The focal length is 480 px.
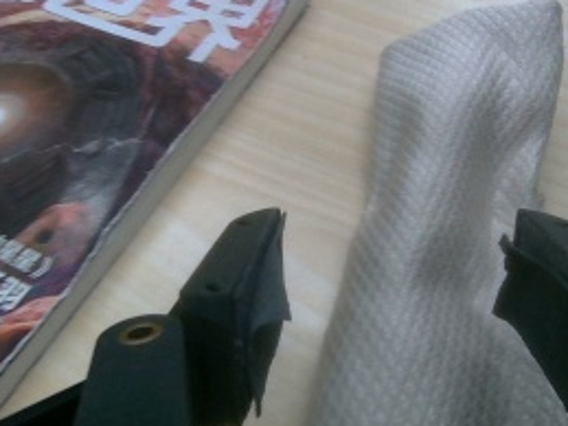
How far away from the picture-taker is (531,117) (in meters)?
0.14

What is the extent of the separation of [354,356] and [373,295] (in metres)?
0.02

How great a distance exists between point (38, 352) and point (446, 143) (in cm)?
12.3

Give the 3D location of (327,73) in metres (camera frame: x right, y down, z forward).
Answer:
(0.017, -0.051, 0.174)

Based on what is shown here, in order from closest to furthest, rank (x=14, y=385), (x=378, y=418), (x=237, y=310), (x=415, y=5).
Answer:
(x=237, y=310), (x=378, y=418), (x=14, y=385), (x=415, y=5)

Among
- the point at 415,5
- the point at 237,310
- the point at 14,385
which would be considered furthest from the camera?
the point at 415,5

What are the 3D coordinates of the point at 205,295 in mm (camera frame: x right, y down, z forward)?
(-11, 11, 69)

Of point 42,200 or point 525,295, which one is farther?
point 42,200

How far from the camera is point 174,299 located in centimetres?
13.7

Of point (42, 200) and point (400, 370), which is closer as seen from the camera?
point (400, 370)

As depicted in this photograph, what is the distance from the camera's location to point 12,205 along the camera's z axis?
152 millimetres

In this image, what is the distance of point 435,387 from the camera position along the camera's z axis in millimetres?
106

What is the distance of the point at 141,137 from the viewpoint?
0.522ft

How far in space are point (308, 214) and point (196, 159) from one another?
0.04 meters

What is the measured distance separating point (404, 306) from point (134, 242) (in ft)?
0.27

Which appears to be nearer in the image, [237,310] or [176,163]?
[237,310]

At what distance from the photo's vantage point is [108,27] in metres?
0.19

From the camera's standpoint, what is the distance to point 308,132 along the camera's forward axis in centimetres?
16.2

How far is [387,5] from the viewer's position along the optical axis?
19.0 cm

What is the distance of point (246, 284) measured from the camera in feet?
0.24

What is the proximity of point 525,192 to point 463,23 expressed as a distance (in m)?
0.06

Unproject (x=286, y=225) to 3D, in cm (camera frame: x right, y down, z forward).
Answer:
(0.1, 0.4, 14.5)

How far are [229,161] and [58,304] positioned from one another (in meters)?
0.06
